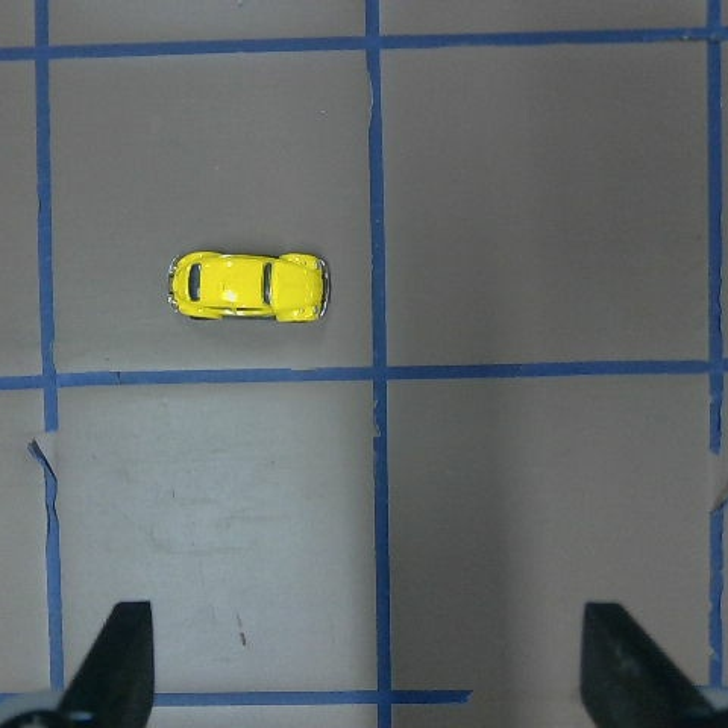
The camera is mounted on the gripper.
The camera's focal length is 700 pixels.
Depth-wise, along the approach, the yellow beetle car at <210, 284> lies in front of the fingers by 326 millimeters.
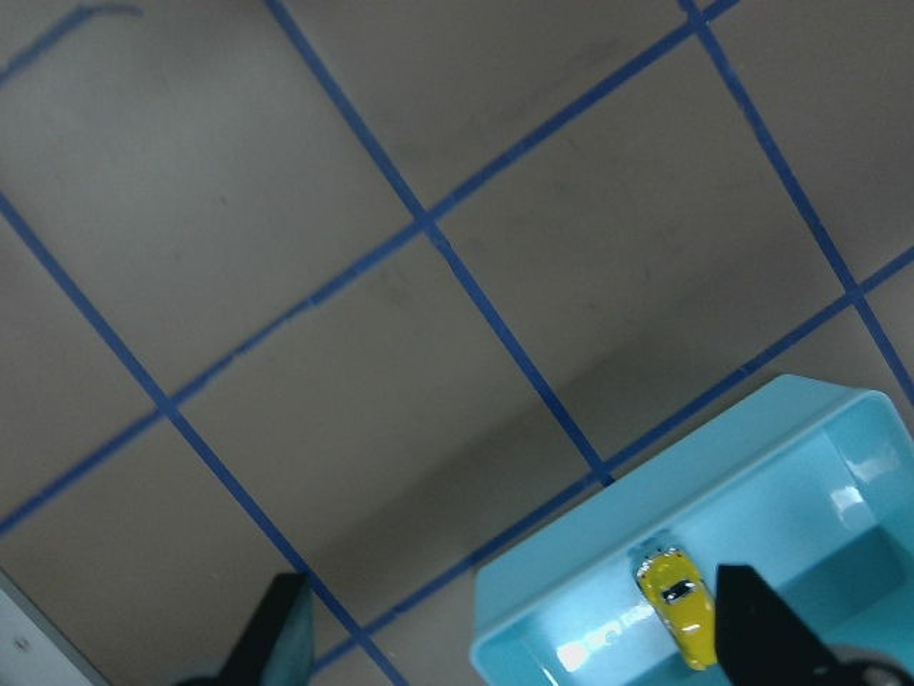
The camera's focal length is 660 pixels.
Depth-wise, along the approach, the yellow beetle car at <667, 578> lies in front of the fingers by 343 millimeters.
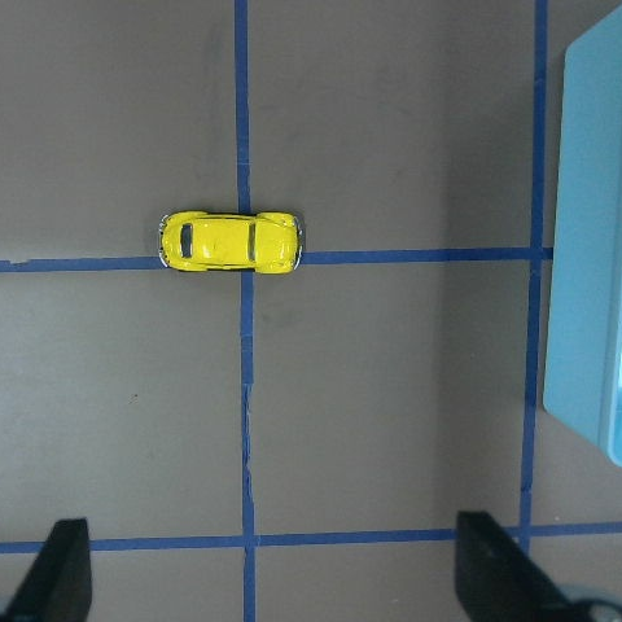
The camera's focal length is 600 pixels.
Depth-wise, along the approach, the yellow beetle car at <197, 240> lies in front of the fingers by 305 millimeters.
